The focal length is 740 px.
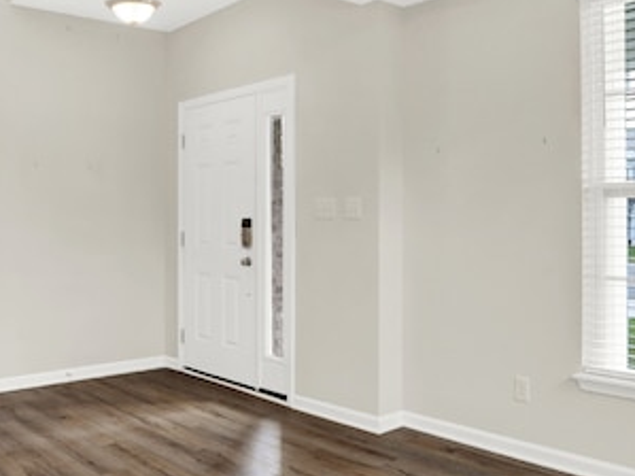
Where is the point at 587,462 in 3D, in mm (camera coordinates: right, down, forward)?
(1283, 1067, 3635)

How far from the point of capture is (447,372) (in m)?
4.23

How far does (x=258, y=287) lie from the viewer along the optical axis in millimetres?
5110

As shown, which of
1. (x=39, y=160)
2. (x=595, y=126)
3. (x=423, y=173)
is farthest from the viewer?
(x=39, y=160)

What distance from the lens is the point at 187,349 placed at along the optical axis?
581 cm

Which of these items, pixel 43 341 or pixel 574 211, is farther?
pixel 43 341

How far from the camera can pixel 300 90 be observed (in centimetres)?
475

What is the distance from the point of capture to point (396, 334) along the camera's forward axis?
4.40 m

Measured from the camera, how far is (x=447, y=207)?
418 centimetres

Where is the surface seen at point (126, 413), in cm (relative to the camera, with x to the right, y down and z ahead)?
(-120, 110, 464)

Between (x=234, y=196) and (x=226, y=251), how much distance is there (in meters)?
0.42

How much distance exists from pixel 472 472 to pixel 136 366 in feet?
10.0

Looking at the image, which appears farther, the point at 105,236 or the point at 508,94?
the point at 105,236

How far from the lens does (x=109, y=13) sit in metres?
5.34

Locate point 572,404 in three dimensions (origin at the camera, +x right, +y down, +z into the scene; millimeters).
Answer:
(1232, 806, 3681)

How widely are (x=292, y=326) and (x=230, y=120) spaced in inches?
62.2

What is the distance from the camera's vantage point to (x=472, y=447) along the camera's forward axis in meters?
4.07

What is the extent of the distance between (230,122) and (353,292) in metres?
1.69

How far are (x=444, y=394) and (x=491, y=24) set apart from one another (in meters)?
2.04

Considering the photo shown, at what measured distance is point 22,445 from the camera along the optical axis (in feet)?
13.0

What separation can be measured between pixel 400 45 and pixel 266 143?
119 cm

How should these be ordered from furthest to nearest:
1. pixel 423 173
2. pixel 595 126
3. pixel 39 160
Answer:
pixel 39 160 → pixel 423 173 → pixel 595 126
